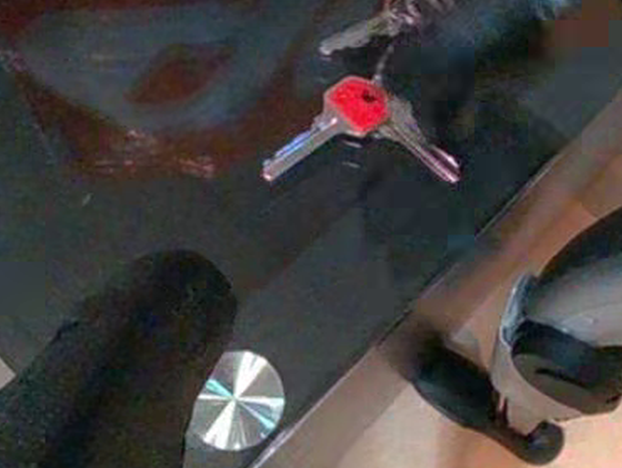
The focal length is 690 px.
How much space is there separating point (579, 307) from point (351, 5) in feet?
0.818

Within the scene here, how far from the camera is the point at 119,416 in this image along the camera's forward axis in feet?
0.231

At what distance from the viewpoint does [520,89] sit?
0.220 m

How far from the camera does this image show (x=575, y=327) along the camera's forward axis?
407 millimetres

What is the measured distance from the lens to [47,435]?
0.063m

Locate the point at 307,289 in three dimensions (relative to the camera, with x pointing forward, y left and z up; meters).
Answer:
(0.199, 0.001, -0.016)

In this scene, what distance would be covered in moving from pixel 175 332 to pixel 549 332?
1.259ft

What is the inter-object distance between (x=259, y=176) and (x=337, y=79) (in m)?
0.042

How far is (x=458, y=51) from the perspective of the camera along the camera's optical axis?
0.225 metres

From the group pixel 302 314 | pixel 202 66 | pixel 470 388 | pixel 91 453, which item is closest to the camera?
pixel 91 453

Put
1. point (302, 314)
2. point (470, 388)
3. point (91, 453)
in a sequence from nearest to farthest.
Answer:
point (91, 453), point (302, 314), point (470, 388)

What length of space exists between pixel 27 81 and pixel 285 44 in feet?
0.270

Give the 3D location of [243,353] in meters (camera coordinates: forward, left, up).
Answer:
(0.191, 0.018, -0.033)

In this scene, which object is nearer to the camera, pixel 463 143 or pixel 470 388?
pixel 463 143

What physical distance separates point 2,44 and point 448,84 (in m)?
0.145

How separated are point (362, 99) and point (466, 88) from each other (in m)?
0.035

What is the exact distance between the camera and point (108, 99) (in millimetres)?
223

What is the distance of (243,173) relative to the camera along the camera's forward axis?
213mm

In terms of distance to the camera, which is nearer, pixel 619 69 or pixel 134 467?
pixel 134 467

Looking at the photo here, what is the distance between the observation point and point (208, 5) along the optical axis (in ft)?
0.775

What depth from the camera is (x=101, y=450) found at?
67 mm

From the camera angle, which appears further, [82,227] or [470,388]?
[470,388]

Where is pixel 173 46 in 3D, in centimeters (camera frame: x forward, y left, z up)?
(23.0, 4.5, 6.1)
